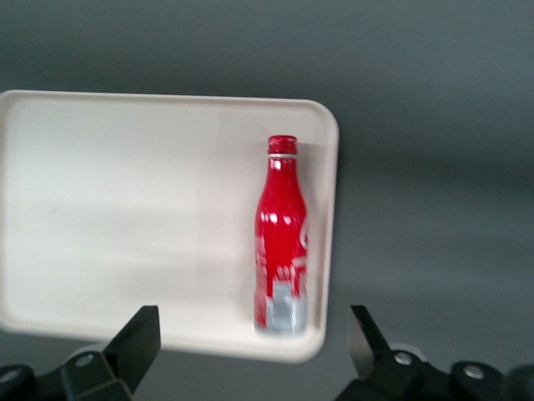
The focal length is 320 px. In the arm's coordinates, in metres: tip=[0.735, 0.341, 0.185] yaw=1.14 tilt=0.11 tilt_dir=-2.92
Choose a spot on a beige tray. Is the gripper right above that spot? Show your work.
Beige tray: at (125, 209)
Going straight down, the gripper lands at: (272, 249)
Error right in the picture ≈ -0.167 m
Error up in the picture ≈ 0.039 m
Picture right, in the arm's axes = (cos(yaw), sin(yaw)) = (cos(1.14), sin(1.14)) = (0.418, 0.909)
Picture up, in the arm's axes = (-sin(yaw), cos(yaw)) = (-0.909, 0.418)
Move = error right * picture right + error up * picture up = -0.167 * (0.418, 0.909) + 0.039 * (-0.909, 0.418) = (-0.105, -0.136) m
Target = tip + move = (0.735, 0.341) + (-0.105, -0.136) = (0.630, 0.205) m
Length of the move = sqrt((-0.105)^2 + (-0.136)^2) = 0.172 m
Lined up (within 0.02 m)? 0.172 >= 0.02, so no
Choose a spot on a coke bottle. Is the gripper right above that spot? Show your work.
Coke bottle: at (282, 243)
Going straight down, the gripper lands at: (272, 249)
Error right in the picture ≈ 0.010 m
Error up in the picture ≈ 0.006 m
Picture right, in the arm's axes = (cos(yaw), sin(yaw)) = (cos(1.14), sin(1.14)) = (0.418, 0.909)
Picture up, in the arm's axes = (-sin(yaw), cos(yaw)) = (-0.909, 0.418)
Move = error right * picture right + error up * picture up = 0.010 * (0.418, 0.909) + 0.006 * (-0.909, 0.418) = (-0.001, 0.012) m
Target = tip + move = (0.735, 0.341) + (-0.001, 0.012) = (0.734, 0.353) m
Length of the move = sqrt((-0.001)^2 + 0.012^2) = 0.012 m
Lined up (within 0.02 m)? 0.012 < 0.02, so yes
